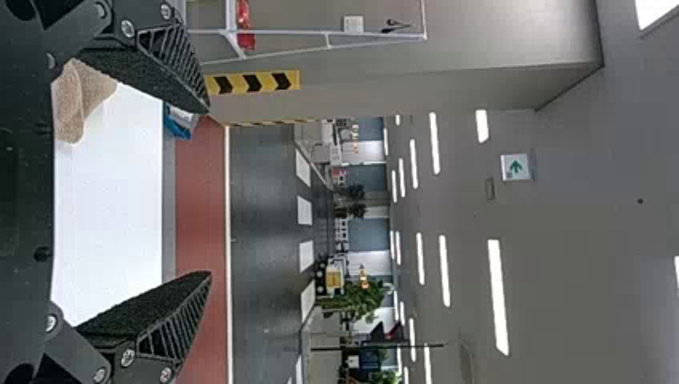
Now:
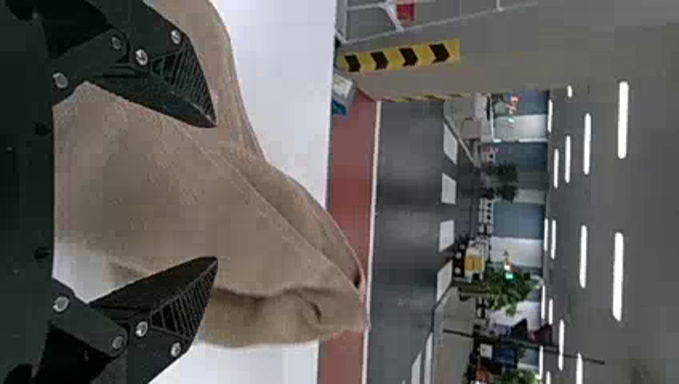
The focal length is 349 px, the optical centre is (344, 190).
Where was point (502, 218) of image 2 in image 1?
[356, 234]
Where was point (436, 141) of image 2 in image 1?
[289, 166]
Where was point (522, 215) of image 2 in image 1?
[372, 229]
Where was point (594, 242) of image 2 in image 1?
[427, 246]
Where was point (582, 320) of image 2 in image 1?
[425, 313]
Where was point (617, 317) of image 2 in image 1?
[447, 305]
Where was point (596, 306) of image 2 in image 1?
[433, 299]
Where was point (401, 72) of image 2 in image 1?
[246, 98]
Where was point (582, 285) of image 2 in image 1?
[422, 284]
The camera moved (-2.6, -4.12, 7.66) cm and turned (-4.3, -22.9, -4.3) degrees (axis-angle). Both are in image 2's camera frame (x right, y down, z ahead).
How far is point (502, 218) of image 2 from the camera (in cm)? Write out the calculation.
Same point in image 1: (356, 234)
Lens distortion: small
Corrected for the turn = (356, 234) rotated by (4.3, 22.9, 4.3) degrees = (502, 217)
Parallax in y = 217 - 218 = -1 px, too small to triangulate
Depth: about 1275.0 cm
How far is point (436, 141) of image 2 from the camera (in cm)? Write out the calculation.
Same point in image 1: (289, 166)
Lens distortion: small
Corrected for the turn = (289, 166) rotated by (4.3, 22.9, 4.3) degrees = (434, 140)
Parallax in x = 434 - 436 = -2 px, too small to triangulate
Depth: about 595.7 cm
